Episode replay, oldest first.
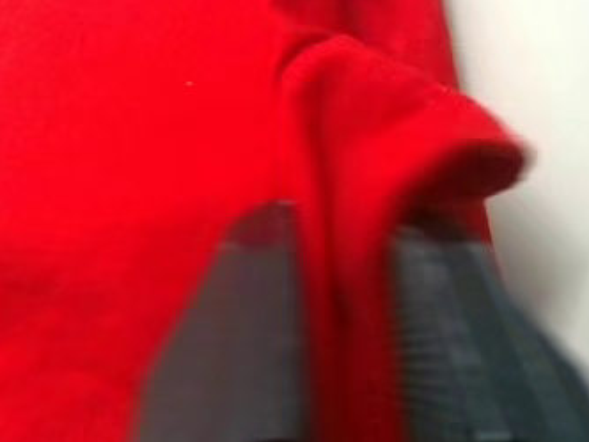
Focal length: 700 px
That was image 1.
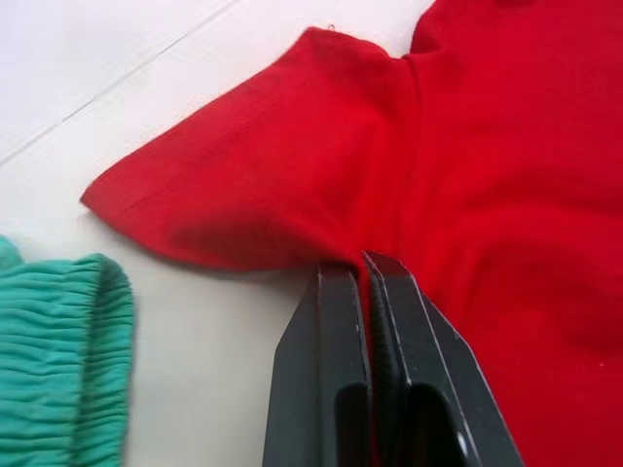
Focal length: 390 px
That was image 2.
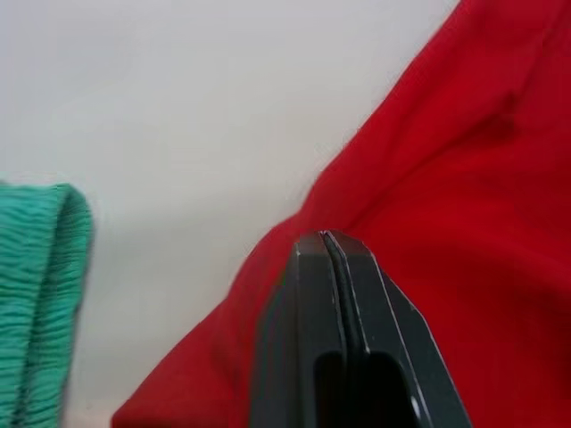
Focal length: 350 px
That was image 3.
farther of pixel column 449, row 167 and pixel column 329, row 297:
pixel column 449, row 167
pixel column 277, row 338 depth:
5.9 centimeters
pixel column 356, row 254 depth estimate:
7.2 centimeters
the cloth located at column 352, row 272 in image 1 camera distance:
8.6 centimeters
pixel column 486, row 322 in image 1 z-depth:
6.9 centimeters
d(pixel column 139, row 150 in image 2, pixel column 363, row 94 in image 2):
8.2 centimeters
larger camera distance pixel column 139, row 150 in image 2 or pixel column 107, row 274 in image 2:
pixel column 139, row 150 in image 2
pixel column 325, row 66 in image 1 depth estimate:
11.3 centimeters
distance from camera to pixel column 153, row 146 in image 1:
12.6 centimeters
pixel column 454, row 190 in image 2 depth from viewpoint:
11.1 centimeters
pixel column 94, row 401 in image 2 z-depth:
8.8 centimeters
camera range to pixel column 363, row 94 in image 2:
13.4 centimeters
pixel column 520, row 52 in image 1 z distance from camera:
15.3 centimeters
